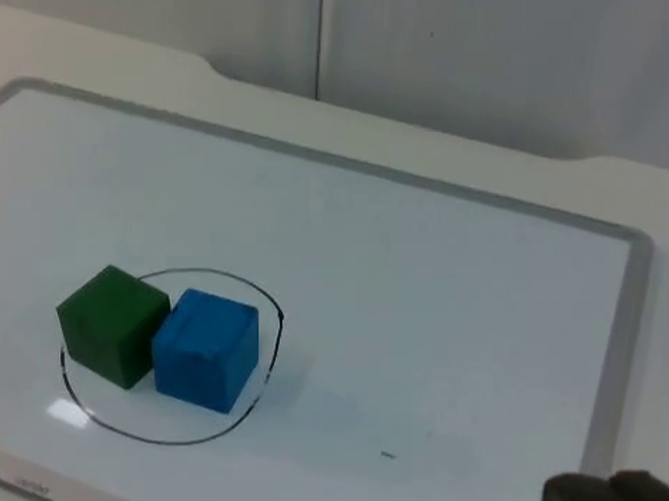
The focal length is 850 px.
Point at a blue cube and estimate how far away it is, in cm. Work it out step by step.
Position in the image: (208, 340)
Opposite edges: (189, 402), (222, 298)
Size in pixels = sqrt((222 - 189)^2 + (402 - 298)^2) = 109 px
Physical size: about 6.7 cm
Distance = focal length * physical size / size in pixels = 850 * 6.7 / 109 = 52.2 cm
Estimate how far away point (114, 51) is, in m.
0.877
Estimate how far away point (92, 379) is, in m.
0.541
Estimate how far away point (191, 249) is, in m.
0.639
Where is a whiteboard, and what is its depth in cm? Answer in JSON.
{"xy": [451, 340], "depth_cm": 57.3}
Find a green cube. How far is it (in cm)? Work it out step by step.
Position in the image: (111, 319)
Opposite edges: (88, 368), (135, 278)
Size in pixels = sqrt((135 - 88)^2 + (368 - 278)^2) = 102 px
Physical size: about 6.3 cm
Distance = focal length * physical size / size in pixels = 850 * 6.3 / 102 = 52.5 cm
